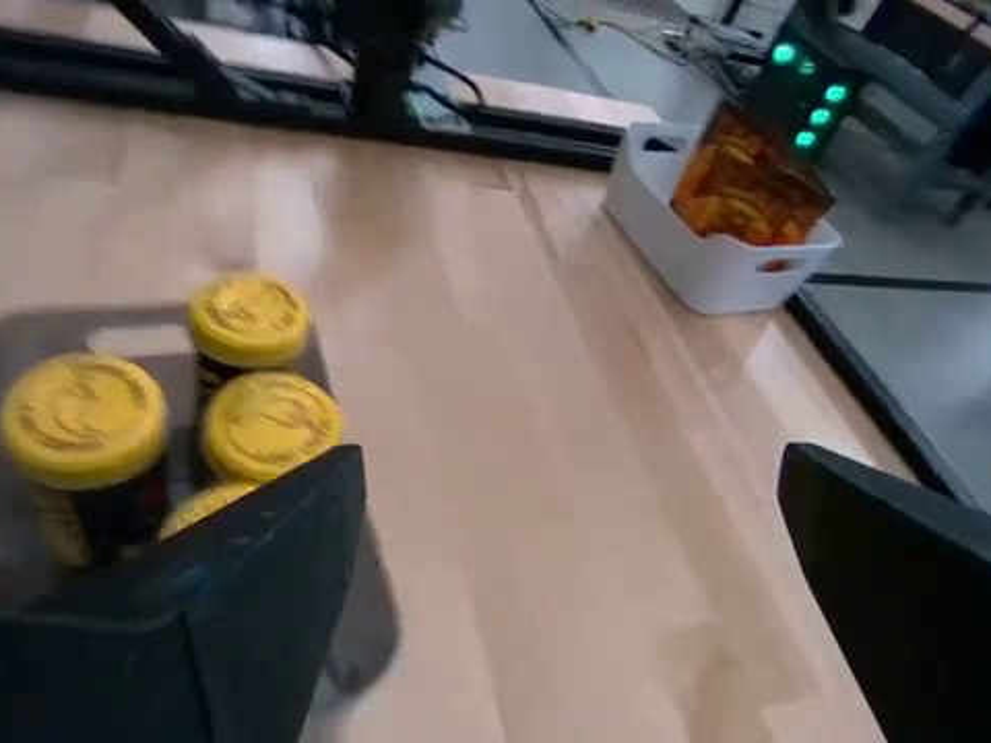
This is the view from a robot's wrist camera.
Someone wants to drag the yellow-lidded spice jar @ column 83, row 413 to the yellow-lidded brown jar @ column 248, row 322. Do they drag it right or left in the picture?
right
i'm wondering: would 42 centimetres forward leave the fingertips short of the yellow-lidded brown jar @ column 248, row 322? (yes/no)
no
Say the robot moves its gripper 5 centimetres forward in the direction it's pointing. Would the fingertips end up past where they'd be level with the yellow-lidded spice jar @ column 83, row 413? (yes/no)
no
